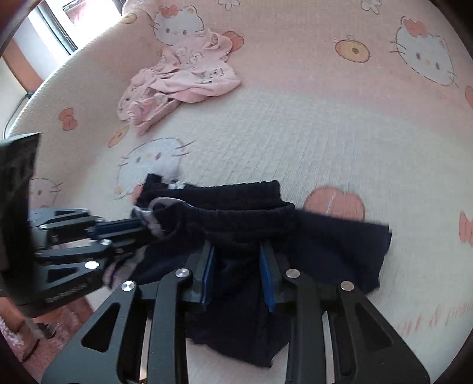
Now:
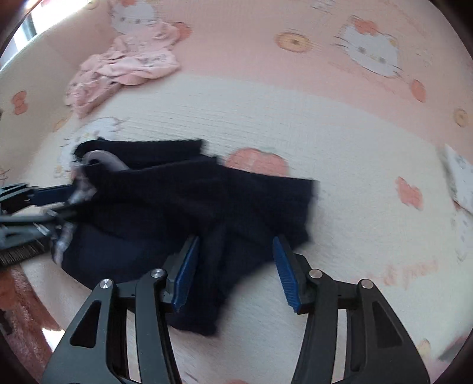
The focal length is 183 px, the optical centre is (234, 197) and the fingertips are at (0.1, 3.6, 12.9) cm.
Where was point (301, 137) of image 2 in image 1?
[372, 169]
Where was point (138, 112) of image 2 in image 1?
[203, 134]
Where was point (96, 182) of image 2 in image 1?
[164, 219]
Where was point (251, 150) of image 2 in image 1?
[329, 188]
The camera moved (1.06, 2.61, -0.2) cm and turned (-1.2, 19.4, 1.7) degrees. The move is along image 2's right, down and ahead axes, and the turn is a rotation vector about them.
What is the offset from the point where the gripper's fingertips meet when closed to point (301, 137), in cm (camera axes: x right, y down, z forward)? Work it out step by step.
Match in image 1: (372, 169)
Lens distortion: noticeable, but triangulation still works here
Corrected for the turn = (372, 169) rotated by (1.2, -19.4, -1.7) degrees = (292, 167)
Shift in y = 167 - 137 = 30 px
Pixels from centre = 167 - 197 = -30 px
Depth = (focal length * move down - pixels from centre * move ahead) / shift = (183 * 2.61 - (-30) * (-0.2)) / 30 = (477.63 - 6) / 30 = 471.63 / 30 = 15.7 cm
Right of the camera ≈ 6.2 cm
Down from the camera ≈ -5.6 cm
From the fingertips = (right, down, depth) - fingertips = (6.2, -5.6, 15.7) - (0.1, 3.6, 12.9) = (6.1, -9.2, 2.8) cm
Would closing now pinch that exact spot? no
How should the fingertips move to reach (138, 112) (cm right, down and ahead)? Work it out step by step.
Match in image 1: (203, 134)
Lens distortion: too large to triangulate
Estimated depth ≈ 17.7 cm
Right of the camera ≈ -11.3 cm
Down from the camera ≈ -10.1 cm
From the fingertips = (right, down, depth) - fingertips = (-11.3, -10.1, 17.7) - (0.1, 3.6, 12.9) = (-11.4, -13.7, 4.8) cm
Would closing now pinch that exact spot? no
